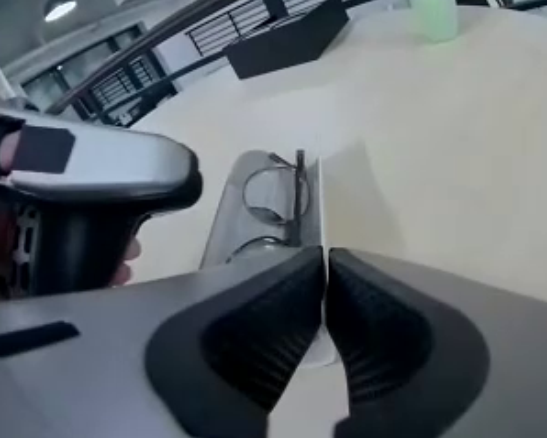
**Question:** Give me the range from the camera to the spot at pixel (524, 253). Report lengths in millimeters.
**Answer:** approximately 113 millimeters

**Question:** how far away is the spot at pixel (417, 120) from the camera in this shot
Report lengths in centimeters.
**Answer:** approximately 21.0 centimeters

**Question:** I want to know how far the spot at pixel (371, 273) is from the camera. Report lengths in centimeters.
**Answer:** approximately 9.2 centimeters

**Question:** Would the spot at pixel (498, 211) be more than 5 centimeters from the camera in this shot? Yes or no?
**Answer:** yes

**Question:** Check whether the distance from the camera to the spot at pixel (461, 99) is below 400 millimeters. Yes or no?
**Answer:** yes

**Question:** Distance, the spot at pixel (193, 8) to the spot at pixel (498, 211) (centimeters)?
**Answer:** approximately 114.1 centimeters

